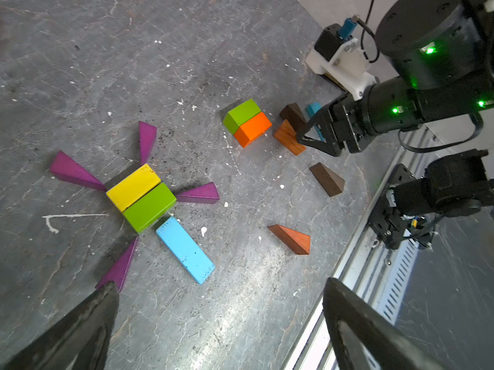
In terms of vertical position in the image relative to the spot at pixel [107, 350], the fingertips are further up.
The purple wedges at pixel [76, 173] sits 23.0 centimetres from the gripper's fingertips.
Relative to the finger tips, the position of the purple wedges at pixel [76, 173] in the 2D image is higher.
